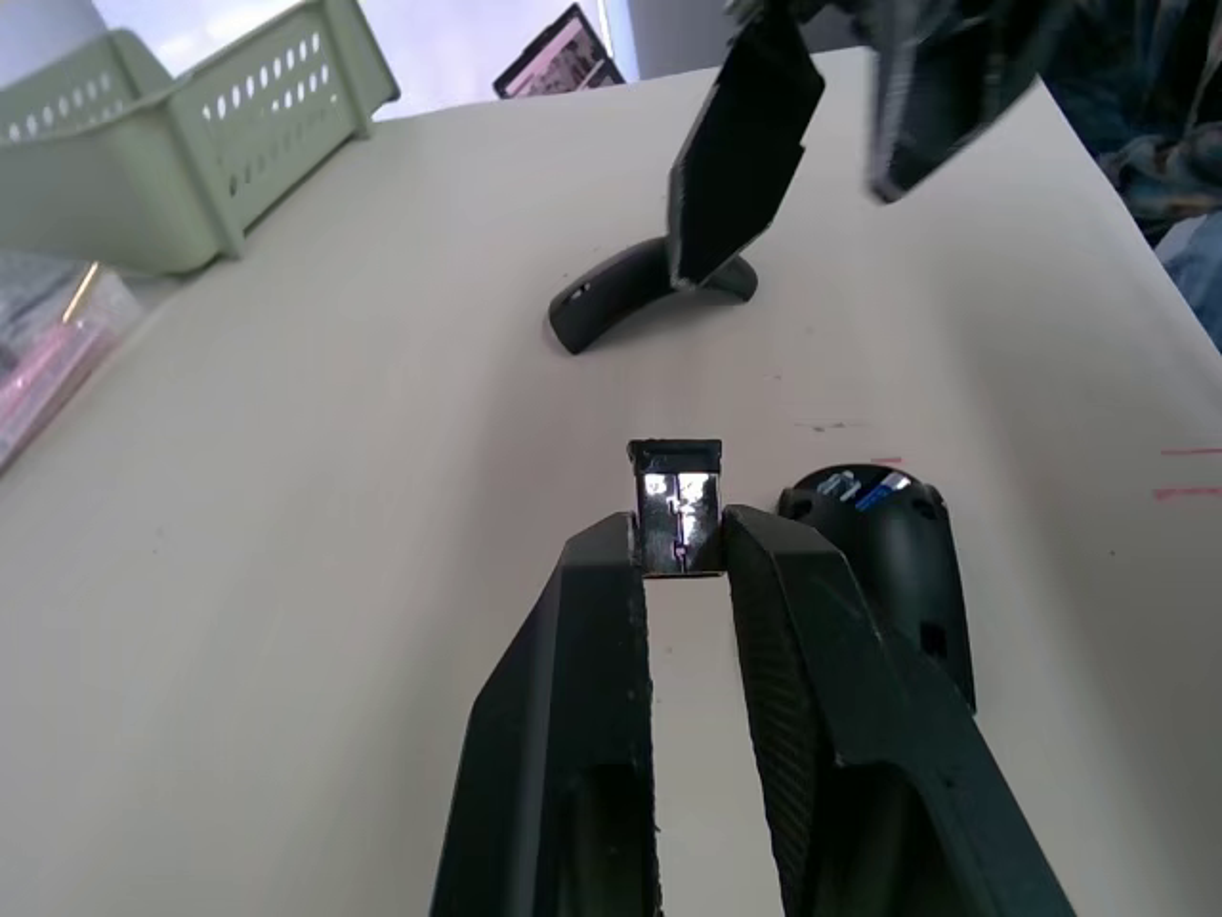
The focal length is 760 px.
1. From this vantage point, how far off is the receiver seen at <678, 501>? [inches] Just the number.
4
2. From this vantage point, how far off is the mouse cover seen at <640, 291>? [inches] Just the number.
15
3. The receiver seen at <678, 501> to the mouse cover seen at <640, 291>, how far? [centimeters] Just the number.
29
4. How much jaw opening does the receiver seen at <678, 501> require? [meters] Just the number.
0.01
